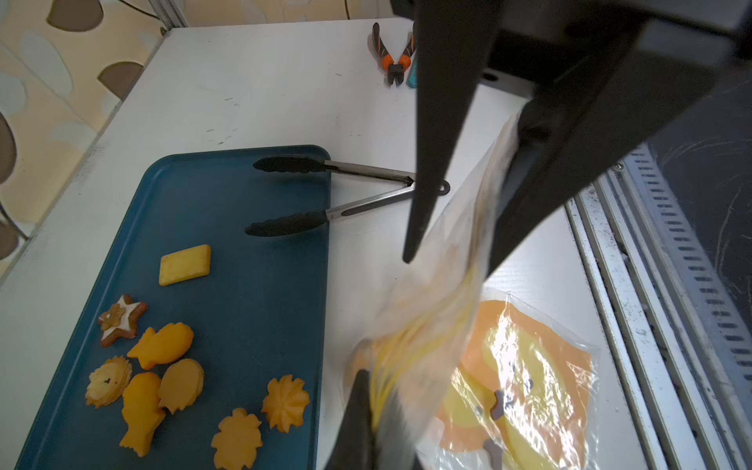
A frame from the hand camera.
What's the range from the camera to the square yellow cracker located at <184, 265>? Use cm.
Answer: 30.1 centimeters
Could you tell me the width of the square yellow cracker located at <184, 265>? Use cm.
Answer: 3.5 centimeters
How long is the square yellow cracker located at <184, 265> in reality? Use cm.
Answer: 5.8 centimeters
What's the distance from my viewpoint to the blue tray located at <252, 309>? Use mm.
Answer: 284 millimeters
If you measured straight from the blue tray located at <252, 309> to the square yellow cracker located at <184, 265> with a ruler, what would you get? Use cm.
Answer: 9.7 centimeters
